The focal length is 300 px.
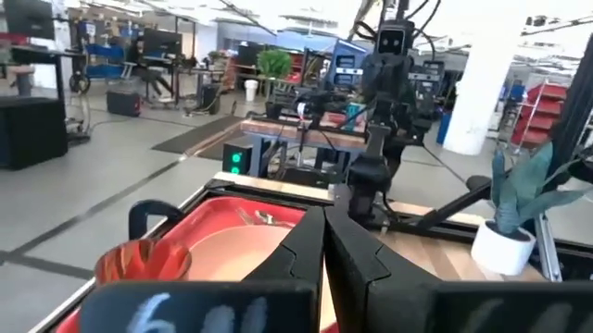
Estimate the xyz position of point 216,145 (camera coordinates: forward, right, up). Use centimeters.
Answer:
(399.8, -109.4, 31.3)

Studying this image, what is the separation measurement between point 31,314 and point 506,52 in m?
5.34

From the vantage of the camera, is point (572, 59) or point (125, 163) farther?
point (572, 59)

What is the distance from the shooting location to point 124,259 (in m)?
0.32

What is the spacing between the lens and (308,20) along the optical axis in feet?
15.95

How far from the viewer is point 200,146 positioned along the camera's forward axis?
12.699 feet

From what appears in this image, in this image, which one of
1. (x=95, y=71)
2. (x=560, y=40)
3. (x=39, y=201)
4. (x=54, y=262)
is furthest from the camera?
(x=95, y=71)

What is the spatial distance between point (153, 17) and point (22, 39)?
7.313 feet

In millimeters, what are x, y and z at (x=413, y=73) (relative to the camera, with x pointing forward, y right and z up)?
(510, 197, 163)

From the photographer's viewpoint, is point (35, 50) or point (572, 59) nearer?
point (35, 50)

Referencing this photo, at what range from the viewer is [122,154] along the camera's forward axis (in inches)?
129.90

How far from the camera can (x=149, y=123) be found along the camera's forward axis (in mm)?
4622

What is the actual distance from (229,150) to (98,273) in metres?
2.29

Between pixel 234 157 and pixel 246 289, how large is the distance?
8.349 ft

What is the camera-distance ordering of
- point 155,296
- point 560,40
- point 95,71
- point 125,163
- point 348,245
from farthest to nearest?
point 95,71 > point 560,40 > point 125,163 > point 348,245 > point 155,296

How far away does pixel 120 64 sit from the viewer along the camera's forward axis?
5.06 meters

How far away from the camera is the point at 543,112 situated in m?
4.73

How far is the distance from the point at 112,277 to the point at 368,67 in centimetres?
46.6

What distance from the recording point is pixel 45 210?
6.966 feet

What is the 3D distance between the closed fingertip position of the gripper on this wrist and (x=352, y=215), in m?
0.60

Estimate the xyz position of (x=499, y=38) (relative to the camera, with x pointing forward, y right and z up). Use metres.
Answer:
(4.001, 2.716, 1.766)

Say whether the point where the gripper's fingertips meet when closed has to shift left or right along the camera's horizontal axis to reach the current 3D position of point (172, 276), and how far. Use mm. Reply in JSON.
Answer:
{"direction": "left", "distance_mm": 143}

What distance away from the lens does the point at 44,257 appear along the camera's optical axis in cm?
166.9

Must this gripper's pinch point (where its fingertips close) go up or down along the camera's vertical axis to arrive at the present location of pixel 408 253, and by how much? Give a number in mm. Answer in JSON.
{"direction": "down", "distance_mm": 152}

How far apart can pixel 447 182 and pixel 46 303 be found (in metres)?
3.68

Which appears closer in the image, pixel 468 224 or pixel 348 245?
pixel 348 245

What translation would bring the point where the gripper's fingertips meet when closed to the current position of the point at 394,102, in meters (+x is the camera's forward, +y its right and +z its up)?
(0.427, 0.161, 0.139)
